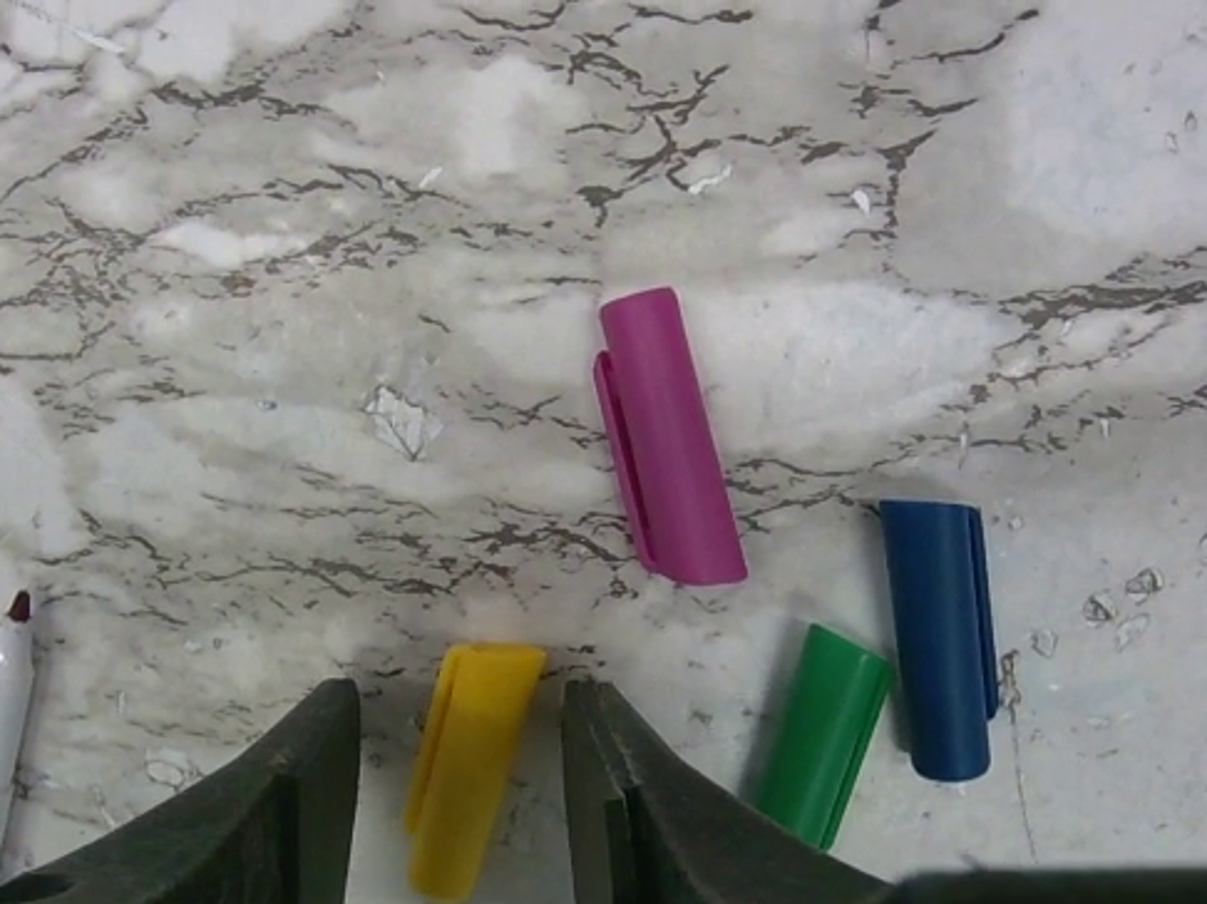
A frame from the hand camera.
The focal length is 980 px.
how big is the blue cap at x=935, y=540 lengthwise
0.041m
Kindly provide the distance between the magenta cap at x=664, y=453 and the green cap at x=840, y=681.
0.041m
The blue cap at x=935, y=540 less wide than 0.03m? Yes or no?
yes
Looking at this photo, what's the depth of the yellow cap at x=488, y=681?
0.143m
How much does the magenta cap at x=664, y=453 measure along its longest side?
0.040m
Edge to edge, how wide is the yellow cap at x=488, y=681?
0.014m
